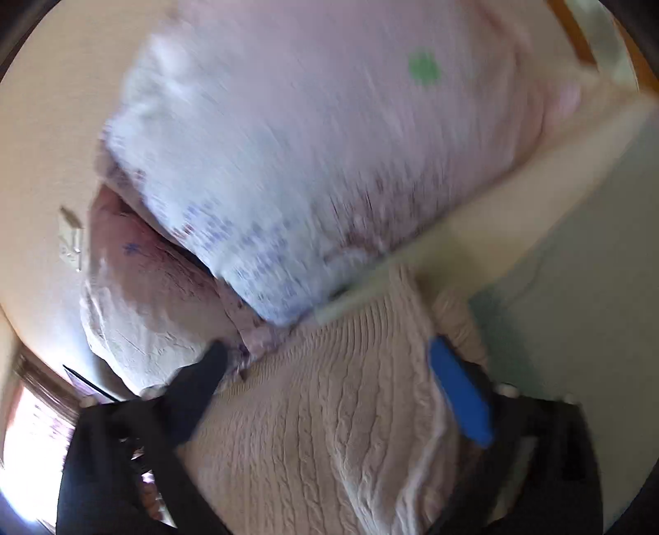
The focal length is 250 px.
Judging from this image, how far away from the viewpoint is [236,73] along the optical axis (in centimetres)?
11.7

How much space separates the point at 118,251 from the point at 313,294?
267 mm

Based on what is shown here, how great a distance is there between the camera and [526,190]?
130 mm

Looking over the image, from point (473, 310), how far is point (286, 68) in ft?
0.607

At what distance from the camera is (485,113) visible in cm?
11.5

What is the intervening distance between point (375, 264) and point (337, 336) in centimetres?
7.0

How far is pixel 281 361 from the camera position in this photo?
0.901 ft

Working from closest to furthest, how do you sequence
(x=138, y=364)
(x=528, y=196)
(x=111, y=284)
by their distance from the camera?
(x=528, y=196), (x=111, y=284), (x=138, y=364)

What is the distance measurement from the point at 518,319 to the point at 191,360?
378mm

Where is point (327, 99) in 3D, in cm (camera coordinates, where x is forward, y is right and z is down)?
(12.0, -0.1, -9.5)

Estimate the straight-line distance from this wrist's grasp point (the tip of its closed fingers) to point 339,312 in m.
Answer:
0.110

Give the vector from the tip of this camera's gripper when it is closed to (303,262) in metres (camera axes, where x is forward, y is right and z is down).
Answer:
(0.085, -0.022, -0.041)

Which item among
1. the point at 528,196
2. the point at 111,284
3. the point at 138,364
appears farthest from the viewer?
the point at 138,364

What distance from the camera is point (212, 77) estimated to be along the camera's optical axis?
0.121 m

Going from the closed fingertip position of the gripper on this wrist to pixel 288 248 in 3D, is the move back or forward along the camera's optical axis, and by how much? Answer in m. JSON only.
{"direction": "forward", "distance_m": 0.074}

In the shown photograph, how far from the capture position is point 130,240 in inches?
10.20

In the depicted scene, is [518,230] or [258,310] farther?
[258,310]

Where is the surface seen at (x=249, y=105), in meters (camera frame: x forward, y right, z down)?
(0.130, -0.049, -0.101)

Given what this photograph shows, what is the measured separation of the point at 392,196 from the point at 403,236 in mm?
41

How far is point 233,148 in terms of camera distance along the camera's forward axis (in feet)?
0.494

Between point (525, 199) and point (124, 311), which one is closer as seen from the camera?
point (525, 199)

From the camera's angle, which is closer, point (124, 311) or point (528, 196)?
point (528, 196)

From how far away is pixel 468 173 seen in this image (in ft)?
0.483

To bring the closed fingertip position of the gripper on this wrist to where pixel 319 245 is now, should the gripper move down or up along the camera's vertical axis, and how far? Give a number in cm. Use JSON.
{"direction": "up", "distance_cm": 5.5}

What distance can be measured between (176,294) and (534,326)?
353 millimetres

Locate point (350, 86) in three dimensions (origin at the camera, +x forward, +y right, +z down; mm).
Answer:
(114, 12, -101)

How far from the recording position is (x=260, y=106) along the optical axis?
0.129 m
